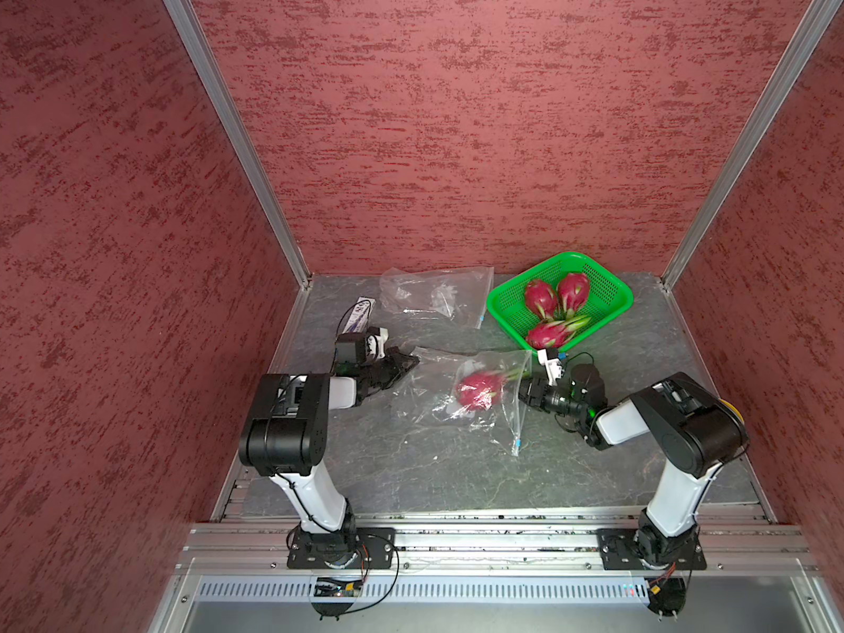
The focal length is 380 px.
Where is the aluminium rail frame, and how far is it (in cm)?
(459, 542), 77.2 cm
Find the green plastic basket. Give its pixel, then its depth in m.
(610, 296), 1.130 m
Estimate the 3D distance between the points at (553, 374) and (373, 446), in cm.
44.9
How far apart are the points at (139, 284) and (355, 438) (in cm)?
51.7
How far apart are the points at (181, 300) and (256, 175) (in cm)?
39.4
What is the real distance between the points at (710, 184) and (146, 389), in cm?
133.4
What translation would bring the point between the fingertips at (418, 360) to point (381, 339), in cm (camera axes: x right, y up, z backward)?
-8.4, 5.6, 4.0
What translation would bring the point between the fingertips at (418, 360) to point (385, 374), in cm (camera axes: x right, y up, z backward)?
-5.9, -1.9, 10.2
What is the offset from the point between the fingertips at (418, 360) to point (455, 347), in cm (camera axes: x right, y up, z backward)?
9.2, 2.4, -9.3
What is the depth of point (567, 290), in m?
1.109
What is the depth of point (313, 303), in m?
1.169
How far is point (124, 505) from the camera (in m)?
0.623
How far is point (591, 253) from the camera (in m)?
1.182
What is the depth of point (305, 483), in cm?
53.2
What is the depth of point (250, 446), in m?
0.486
